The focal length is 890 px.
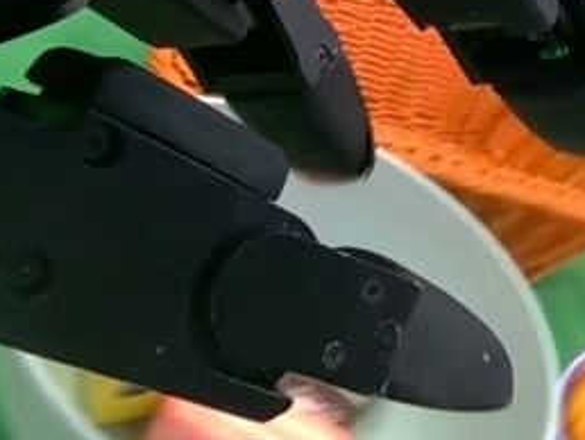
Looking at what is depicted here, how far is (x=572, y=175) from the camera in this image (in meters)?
0.541

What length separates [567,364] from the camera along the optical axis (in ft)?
1.593

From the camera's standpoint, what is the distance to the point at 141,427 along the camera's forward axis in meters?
0.345

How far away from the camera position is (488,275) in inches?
14.56

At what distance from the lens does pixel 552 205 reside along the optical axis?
0.437 metres

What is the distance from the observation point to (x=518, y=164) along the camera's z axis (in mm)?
593
